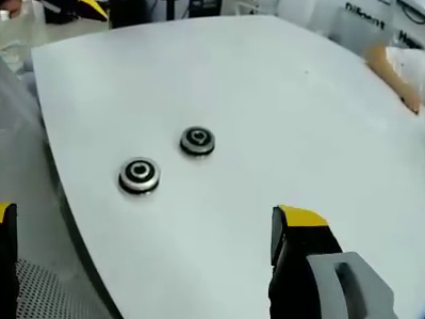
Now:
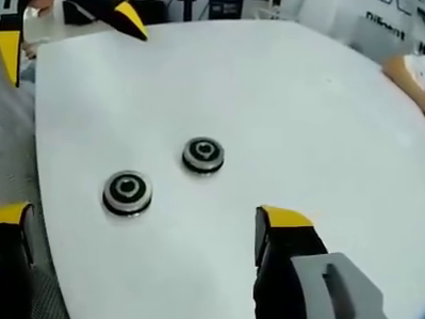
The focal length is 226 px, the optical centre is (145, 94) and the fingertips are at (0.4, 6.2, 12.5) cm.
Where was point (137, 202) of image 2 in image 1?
[149, 182]
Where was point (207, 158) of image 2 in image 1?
[201, 143]
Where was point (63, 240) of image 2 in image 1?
[88, 219]
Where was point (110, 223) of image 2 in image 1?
[127, 202]
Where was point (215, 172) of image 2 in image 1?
[209, 154]
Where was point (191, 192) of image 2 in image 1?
[191, 173]
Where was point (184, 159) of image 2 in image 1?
[182, 145]
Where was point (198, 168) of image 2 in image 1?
[194, 151]
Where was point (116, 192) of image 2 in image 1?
[131, 174]
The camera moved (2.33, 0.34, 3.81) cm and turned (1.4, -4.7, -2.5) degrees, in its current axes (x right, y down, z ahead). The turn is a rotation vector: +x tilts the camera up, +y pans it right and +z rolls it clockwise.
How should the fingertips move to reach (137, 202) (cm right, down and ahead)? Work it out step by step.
Same point in image 1: (149, 182)
Lens distortion: large, but it mostly cancels out here
With the camera's turn undone = (149, 182) rotated by (-1.4, 4.7, 2.5) degrees = (164, 189)
Parallax in x = 164 − 137 = 27 px
Pixels from centre = 164 − 145 = 19 px
Depth = (focal length × move right − pixels from centre × move ahead) / parallax = (226 × 2.33 − 19 × 3.81) / 27 = (526.58 − 72.39) / 27 = 454.19 / 27 = 16.8 cm
Right of the camera ≈ -0.6 cm
Down from the camera ≈ 8.7 cm
From the fingertips = (right, down, depth) − fingertips = (-0.6, 8.7, 16.8) − (0.4, 6.2, 12.5) = (-1.0, 2.5, 4.3) cm
Would the fingertips close on that exact spot? no
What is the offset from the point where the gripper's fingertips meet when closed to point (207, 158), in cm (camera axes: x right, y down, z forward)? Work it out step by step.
Same point in image 1: (201, 143)
Lens distortion: small
With the camera's turn undone = (201, 143) rotated by (-1.4, 4.7, 2.5) degrees = (219, 153)
Parallax in x = 219 − 207 = 12 px
Pixels from centre = 219 − 145 = 74 px
Depth = (focal length × move right − pixels from centre × move ahead) / parallax = (226 × 2.33 − 74 × 3.81) / 12 = (526.58 − 281.94) / 12 = 244.64 / 12 = 20.4 cm
Right of the camera ≈ 5.9 cm
Down from the camera ≈ 6.1 cm
From the fingertips = (right, down, depth) − fingertips = (5.9, 6.1, 20.4) − (0.4, 6.2, 12.5) = (5.5, -0.1, 7.9) cm
Would the fingertips close on that exact spot? no
